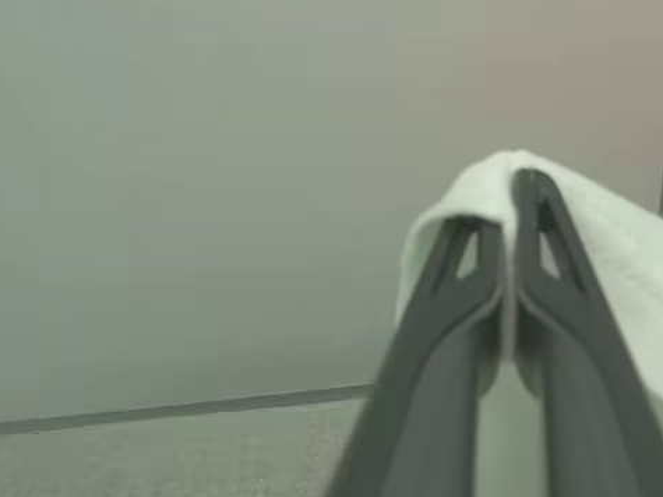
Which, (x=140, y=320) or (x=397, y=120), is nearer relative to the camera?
(x=397, y=120)

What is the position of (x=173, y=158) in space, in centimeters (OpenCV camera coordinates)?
(-10.7, -6.5, 50.3)

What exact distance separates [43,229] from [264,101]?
0.201 m

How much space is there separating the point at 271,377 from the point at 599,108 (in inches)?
14.23

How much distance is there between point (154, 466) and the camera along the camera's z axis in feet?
0.884

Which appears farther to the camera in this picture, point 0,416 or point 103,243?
point 0,416

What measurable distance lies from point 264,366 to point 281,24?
30.5 cm

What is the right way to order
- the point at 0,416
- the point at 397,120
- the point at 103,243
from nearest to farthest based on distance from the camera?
the point at 397,120 → the point at 103,243 → the point at 0,416

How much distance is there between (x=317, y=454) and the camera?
0.261m

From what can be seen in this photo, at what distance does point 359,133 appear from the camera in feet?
1.553

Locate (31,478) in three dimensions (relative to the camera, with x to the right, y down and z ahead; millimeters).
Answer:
(-102, 79, 277)

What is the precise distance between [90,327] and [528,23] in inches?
16.65

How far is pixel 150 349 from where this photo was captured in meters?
0.619

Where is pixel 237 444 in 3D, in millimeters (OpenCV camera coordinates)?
(-32, 70, 273)

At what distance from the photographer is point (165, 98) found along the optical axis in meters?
0.474

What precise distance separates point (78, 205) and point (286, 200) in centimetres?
14.8

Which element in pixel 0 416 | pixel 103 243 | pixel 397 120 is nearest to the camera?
pixel 397 120

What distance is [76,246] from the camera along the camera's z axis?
56.0 cm

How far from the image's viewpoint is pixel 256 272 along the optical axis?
0.559m

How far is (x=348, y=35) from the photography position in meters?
0.430

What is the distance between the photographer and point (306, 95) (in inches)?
18.13

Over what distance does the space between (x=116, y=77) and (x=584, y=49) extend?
12.09 inches
